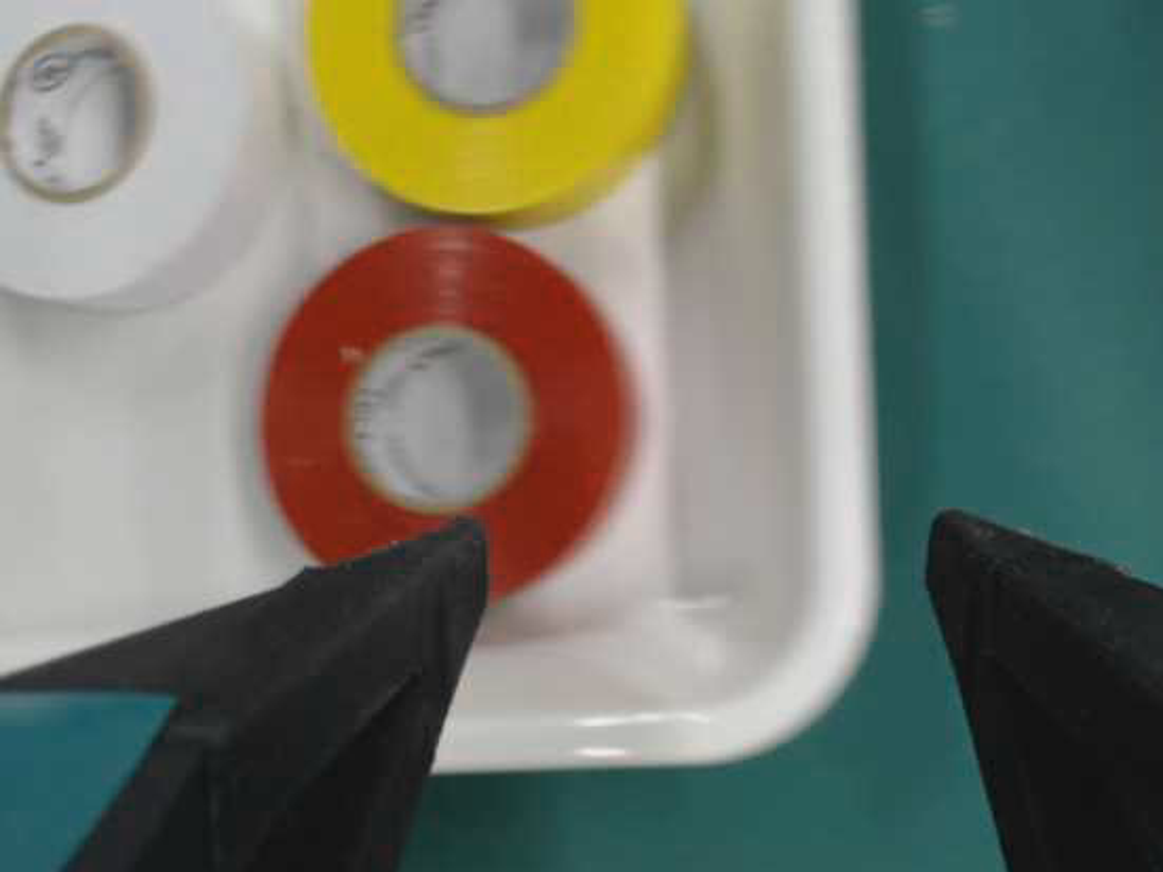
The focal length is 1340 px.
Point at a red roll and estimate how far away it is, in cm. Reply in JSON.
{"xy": [461, 311], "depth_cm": 26.0}
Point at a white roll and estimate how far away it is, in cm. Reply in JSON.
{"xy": [142, 146], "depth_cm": 27.9}
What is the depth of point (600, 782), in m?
0.272
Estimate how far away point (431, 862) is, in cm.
27.7
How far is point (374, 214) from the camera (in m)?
0.283
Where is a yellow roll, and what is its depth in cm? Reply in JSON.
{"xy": [532, 157], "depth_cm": 25.8}
